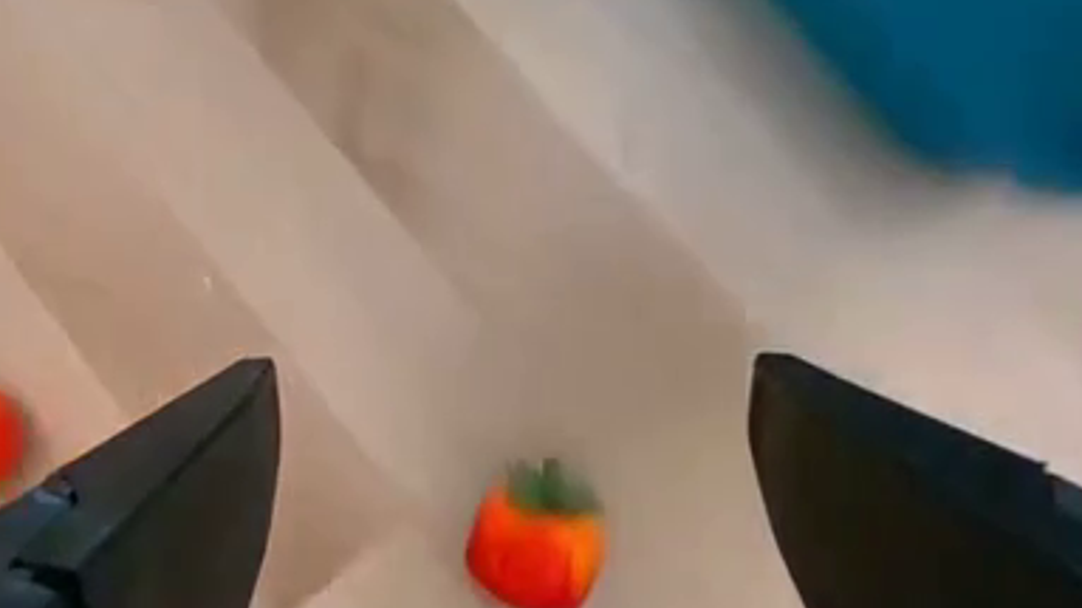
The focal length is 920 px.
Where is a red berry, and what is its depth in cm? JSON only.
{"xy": [538, 538], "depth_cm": 19.6}
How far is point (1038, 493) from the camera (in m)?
0.070
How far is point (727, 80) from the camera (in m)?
0.219
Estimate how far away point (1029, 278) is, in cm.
20.1
